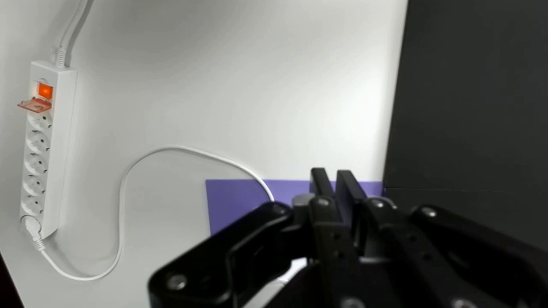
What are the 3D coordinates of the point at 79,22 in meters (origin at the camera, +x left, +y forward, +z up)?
(0.299, 0.480, 0.204)

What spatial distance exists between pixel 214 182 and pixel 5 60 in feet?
1.279

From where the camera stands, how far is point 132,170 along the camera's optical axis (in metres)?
0.559

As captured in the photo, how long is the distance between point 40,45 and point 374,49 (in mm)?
519

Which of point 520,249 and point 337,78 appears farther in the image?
point 337,78

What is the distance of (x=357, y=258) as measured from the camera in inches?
3.52

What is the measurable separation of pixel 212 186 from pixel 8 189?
0.393 m

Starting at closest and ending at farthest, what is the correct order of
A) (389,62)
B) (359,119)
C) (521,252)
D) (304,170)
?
(521,252) < (389,62) < (359,119) < (304,170)

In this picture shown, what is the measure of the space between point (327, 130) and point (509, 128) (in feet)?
0.901

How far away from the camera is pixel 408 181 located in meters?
0.522

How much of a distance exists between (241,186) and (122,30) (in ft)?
1.017

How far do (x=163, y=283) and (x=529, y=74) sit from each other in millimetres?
568

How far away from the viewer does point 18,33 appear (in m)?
0.495

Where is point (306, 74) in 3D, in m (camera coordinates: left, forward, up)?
(-0.048, 0.481, 0.125)

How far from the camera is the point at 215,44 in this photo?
0.477 meters

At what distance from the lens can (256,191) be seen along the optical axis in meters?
0.552

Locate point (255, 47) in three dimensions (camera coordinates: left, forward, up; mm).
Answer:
(31, 474, 163)

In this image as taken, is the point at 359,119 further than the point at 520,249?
Yes

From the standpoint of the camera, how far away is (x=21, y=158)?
1.868ft

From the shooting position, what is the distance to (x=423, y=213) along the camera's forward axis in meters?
0.119

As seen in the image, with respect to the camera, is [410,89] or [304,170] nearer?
[410,89]

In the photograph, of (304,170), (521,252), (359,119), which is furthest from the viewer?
(304,170)

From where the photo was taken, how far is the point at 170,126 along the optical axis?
0.526m
